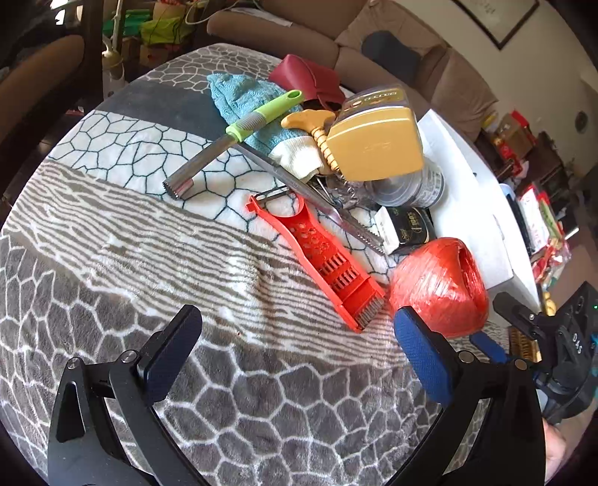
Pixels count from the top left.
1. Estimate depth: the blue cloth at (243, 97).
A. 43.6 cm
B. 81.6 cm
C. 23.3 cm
C
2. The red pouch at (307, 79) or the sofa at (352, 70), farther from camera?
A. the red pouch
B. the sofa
B
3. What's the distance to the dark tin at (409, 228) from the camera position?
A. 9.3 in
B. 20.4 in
A
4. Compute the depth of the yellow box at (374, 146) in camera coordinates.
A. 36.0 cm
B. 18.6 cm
B
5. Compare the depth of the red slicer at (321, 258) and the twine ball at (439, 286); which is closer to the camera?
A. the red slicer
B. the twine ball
B
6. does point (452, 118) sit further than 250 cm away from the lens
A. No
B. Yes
A
